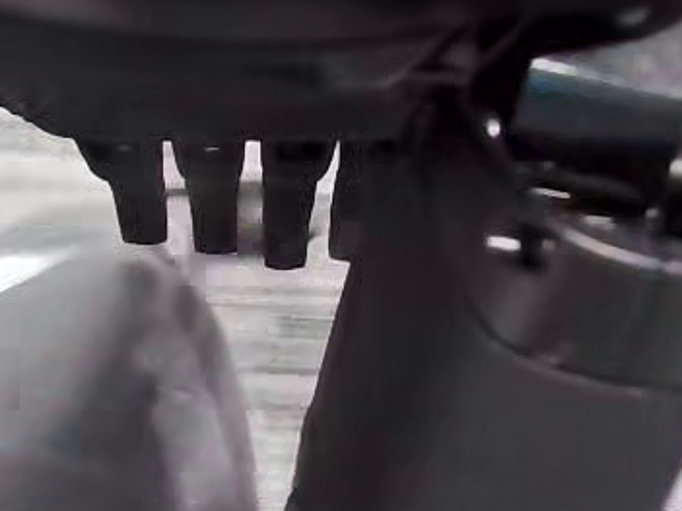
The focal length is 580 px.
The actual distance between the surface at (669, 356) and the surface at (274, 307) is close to 61.9 centimeters.
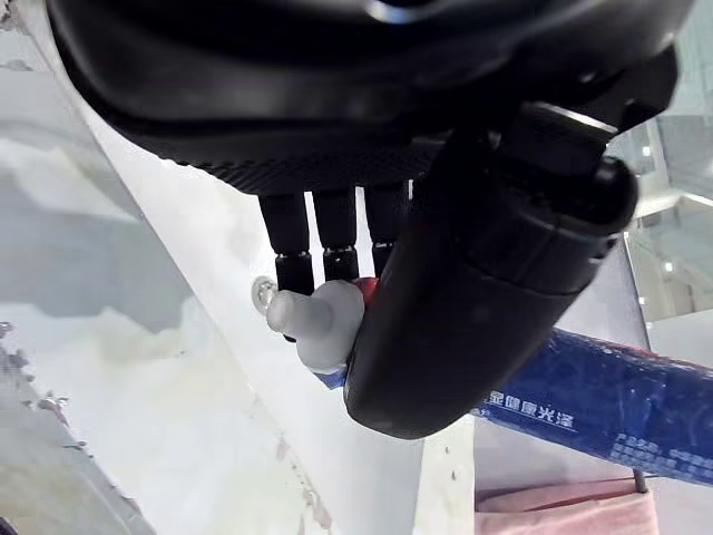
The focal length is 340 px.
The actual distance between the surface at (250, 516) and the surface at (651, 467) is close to 22.3 centimeters.
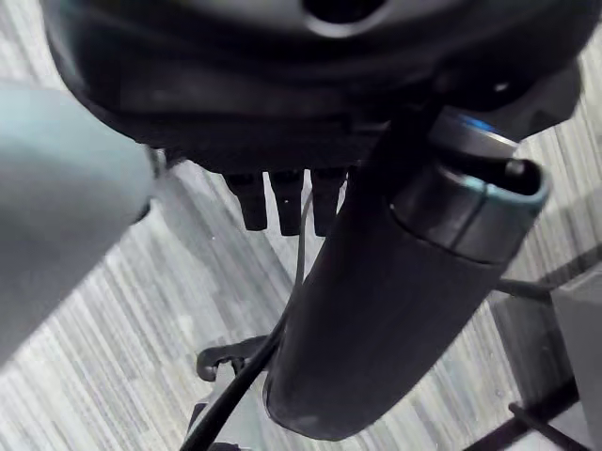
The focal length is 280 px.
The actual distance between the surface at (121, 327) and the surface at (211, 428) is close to 64.6 centimeters.
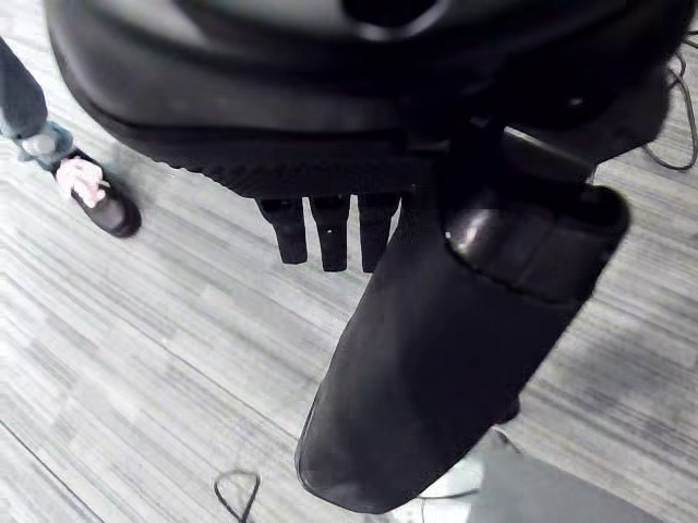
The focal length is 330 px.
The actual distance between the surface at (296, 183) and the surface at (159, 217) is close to 81.9 centimeters.
